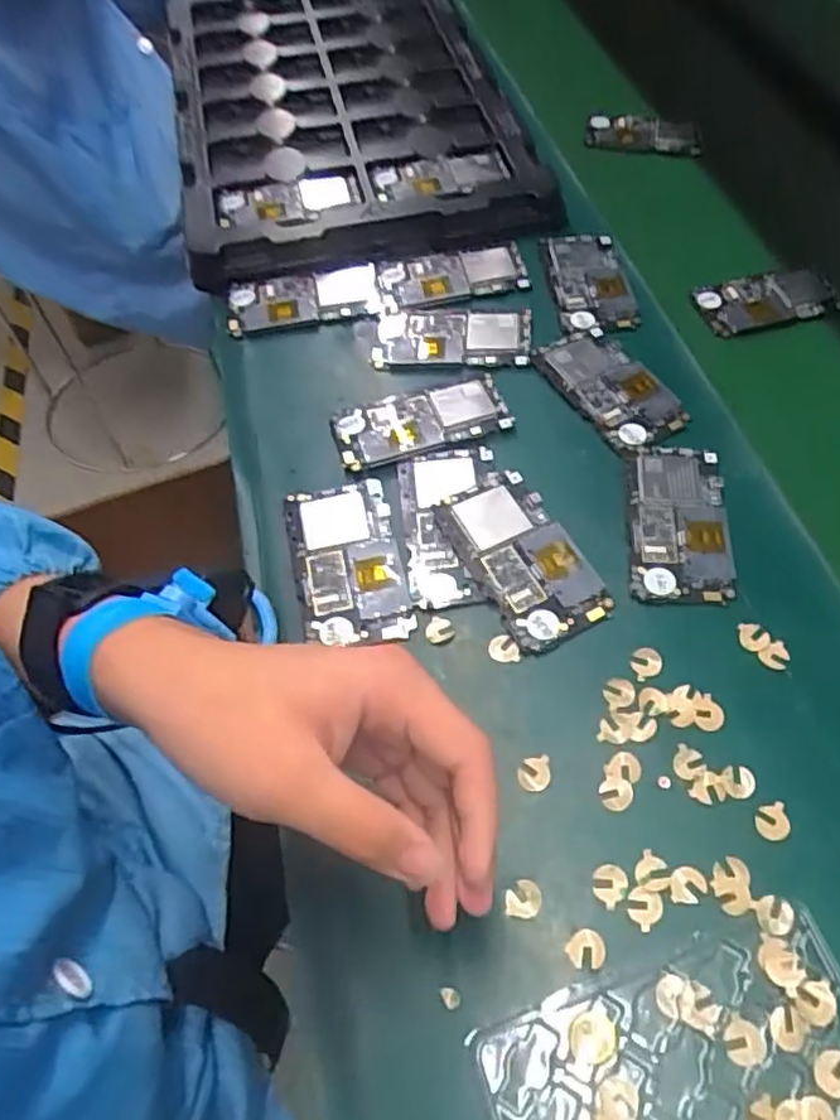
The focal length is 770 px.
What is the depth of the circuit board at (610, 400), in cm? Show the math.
Opposite edges: (563, 338), (663, 439)
Physical size ≈ 10.8 cm
Apparent size = √((663 − 563)² + (439 − 338)²) = 142 px
Depth = focal length × physical size / apparent size = 770 × 10.8 / 142 = 58.6 cm
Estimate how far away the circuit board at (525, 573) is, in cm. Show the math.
Opposite edges: (463, 491), (565, 641)
Physical size ≈ 11.5 cm
Apparent size = √((565 − 463)² + (641 − 491)²) = 181 px
Depth = focal length × physical size / apparent size = 770 × 11.5 / 181 = 48.9 cm
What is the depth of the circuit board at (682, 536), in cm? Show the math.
Opposite edges: (682, 448), (682, 603)
Physical size ≈ 10.2 cm
Apparent size = 603 − 448 = 155 px
Depth = focal length × physical size / apparent size = 770 × 10.2 / 155 = 50.7 cm
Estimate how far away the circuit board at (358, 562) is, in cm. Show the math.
Opposite edges: (331, 489), (364, 643)
Physical size ≈ 10.1 cm
Apparent size = √((364 − 331)² + (643 − 489)²) = 157 px
Depth = focal length × physical size / apparent size = 770 × 10.1 / 157 = 49.5 cm
